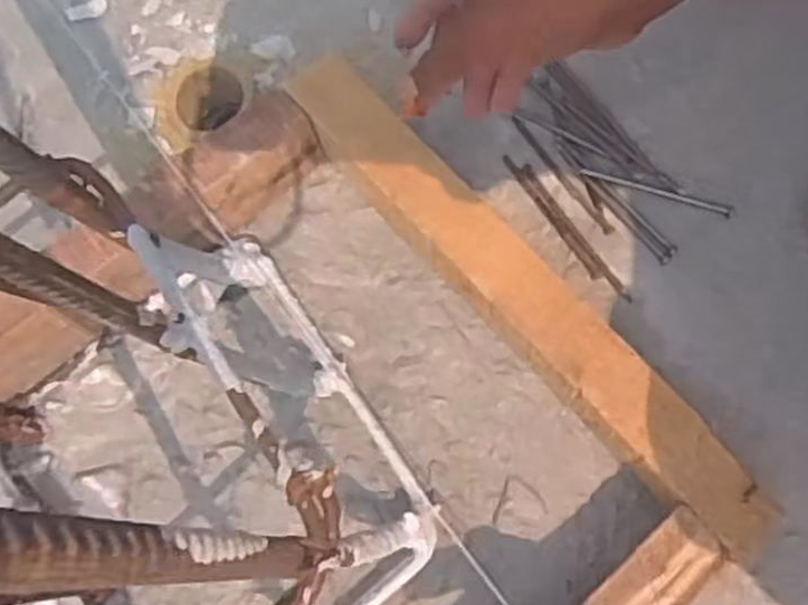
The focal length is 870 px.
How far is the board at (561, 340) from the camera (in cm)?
48.1
